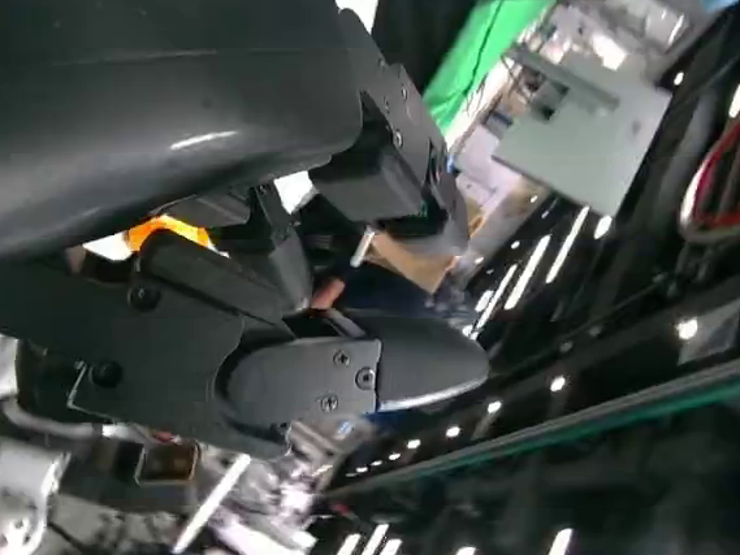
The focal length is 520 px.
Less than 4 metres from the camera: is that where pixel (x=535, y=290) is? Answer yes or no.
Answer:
no
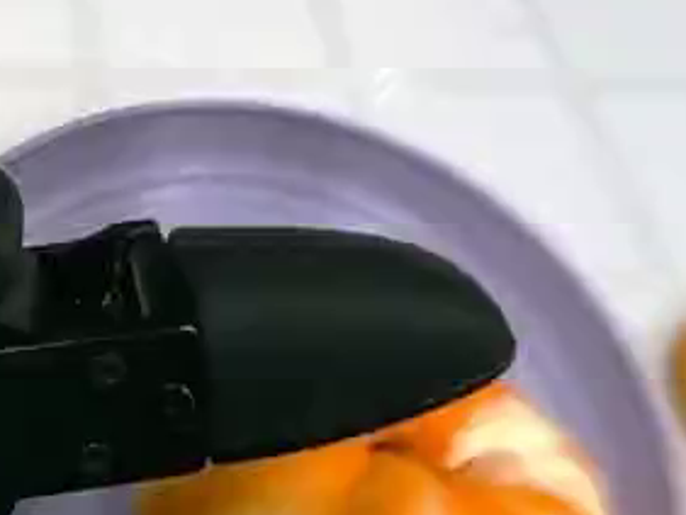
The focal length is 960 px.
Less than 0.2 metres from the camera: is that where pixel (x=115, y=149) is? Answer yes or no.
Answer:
no
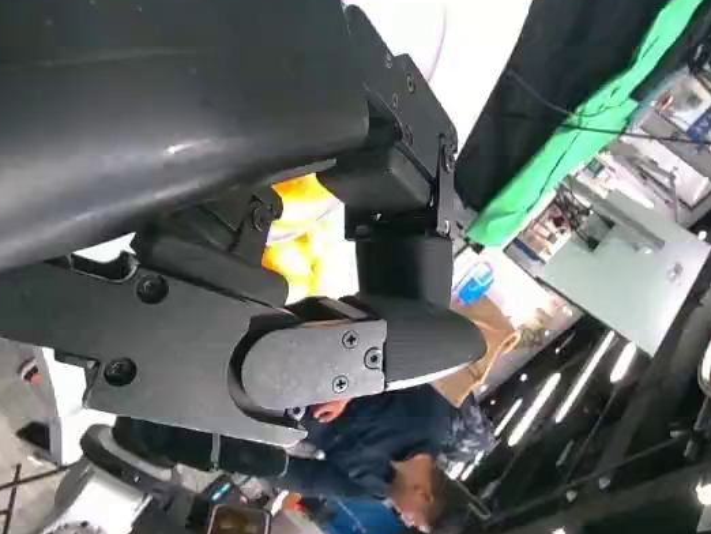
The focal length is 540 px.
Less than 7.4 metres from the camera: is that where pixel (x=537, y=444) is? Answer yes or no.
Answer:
yes
